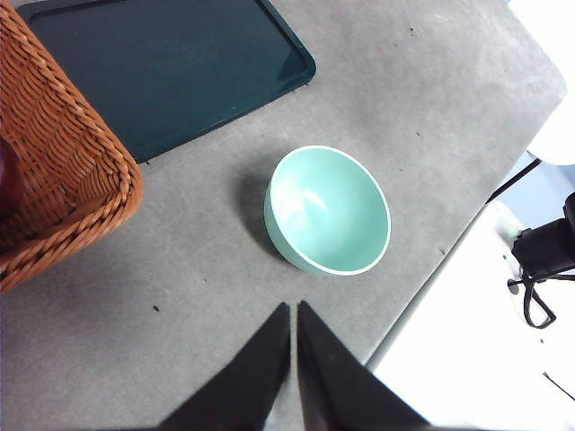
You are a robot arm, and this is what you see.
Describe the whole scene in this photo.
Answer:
A mint green bowl sits on a grey speckled surface, with a dark tray and part of a brown woven basket holding something dark red nearby. A blurry dark gripper reaches in from the bottom edge. On the right, beyond the surface's edge, there are white areas and a black object with a cord or strap.
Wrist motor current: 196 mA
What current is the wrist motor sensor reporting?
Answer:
196 mA
I want to know how far the table near (181, 297) is from the camera. Tell me briefly.
Answer:
Approximately 31.8 centimetres.
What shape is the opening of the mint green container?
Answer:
Round, with a smooth rim
the depth at point (384, 140)? Tell me briefly.
Answer:
I'd estimate 50.3 centimetres.
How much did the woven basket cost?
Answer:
The photo can't show what the basket cost, so I can't tell.
